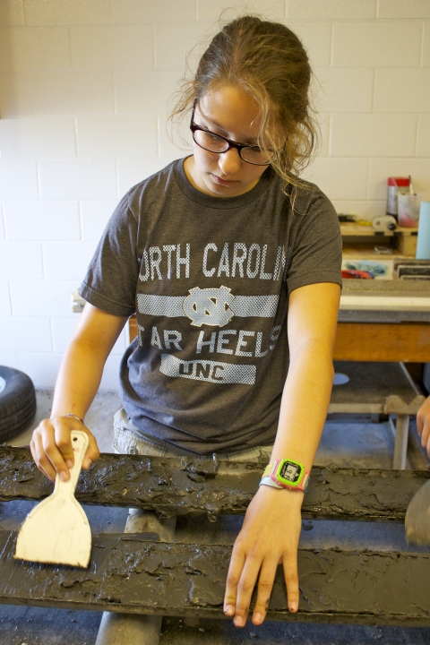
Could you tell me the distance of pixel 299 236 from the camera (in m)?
1.25

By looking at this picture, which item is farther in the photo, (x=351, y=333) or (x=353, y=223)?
(x=353, y=223)

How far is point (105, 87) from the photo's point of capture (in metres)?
2.68

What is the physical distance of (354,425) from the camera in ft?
9.23

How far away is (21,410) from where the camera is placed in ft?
8.71

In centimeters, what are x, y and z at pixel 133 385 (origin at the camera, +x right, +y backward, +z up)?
(-19, -139, -15)

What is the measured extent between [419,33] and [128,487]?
2371mm

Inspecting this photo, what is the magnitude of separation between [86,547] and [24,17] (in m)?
2.49

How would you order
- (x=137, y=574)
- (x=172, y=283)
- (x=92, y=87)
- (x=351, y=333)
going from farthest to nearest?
(x=92, y=87) → (x=351, y=333) → (x=172, y=283) → (x=137, y=574)

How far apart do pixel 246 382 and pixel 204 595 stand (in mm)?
507

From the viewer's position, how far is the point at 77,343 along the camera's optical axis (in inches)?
48.7

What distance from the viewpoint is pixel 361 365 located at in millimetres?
2510

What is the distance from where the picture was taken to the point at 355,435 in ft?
8.91

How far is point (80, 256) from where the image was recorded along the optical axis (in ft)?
9.64

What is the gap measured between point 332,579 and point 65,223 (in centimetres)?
236

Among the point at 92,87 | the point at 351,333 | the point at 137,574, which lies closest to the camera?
the point at 137,574

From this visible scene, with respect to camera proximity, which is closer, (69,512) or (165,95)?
(69,512)

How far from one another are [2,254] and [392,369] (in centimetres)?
198

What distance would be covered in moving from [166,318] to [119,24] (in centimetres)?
189

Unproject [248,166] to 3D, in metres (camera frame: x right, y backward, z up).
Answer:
(0.06, -1.09, 0.29)

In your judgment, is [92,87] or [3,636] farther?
[92,87]

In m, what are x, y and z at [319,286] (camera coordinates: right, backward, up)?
(0.22, -1.20, 0.08)

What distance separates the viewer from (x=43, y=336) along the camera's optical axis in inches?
122
